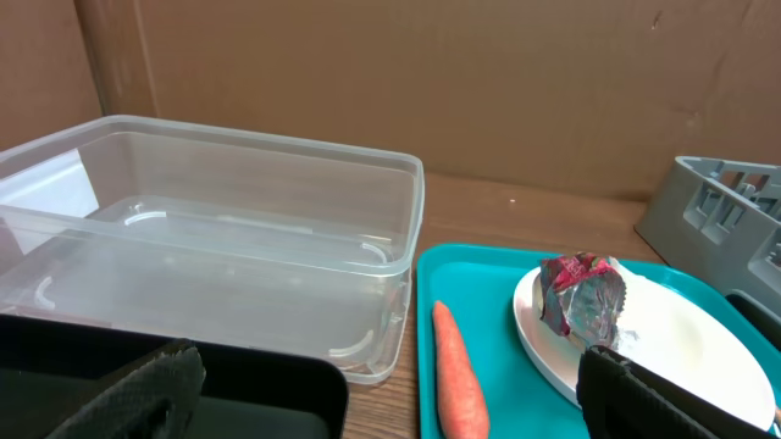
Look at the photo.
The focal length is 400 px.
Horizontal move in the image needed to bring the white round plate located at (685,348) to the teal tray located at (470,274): left.
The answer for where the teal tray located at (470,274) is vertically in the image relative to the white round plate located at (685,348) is up.
